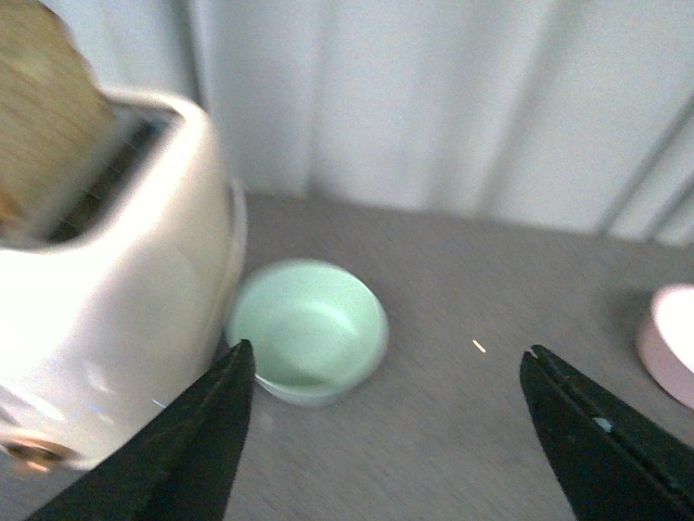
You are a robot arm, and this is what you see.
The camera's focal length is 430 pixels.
forward gap from fingertips along the tool axis to the mint-green bowl at pixel column 315, row 325 (cm): 23.1
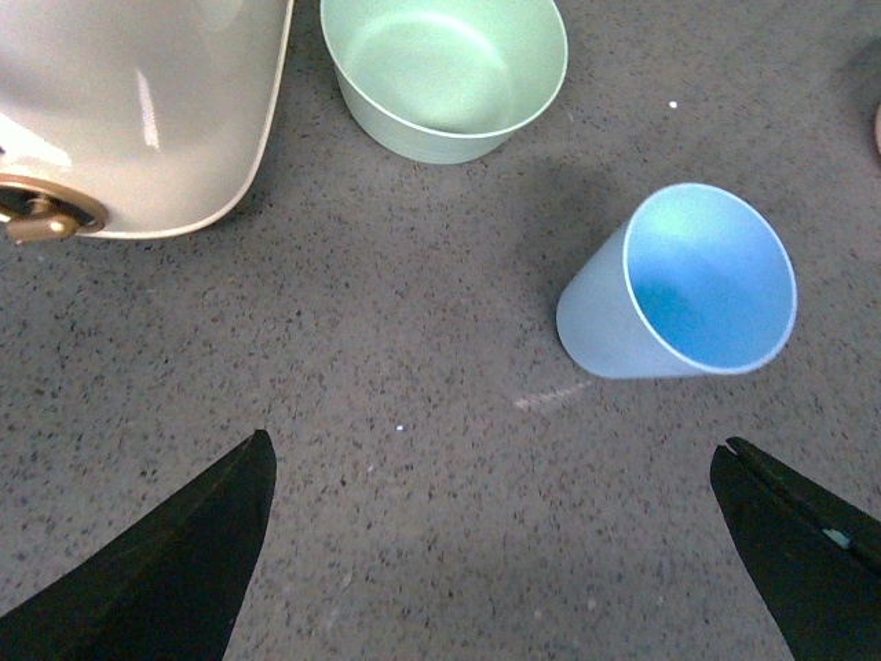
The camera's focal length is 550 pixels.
forward gap from fingertips along the tool axis to the cup at pixel column 686, row 295 (cm): 15.9
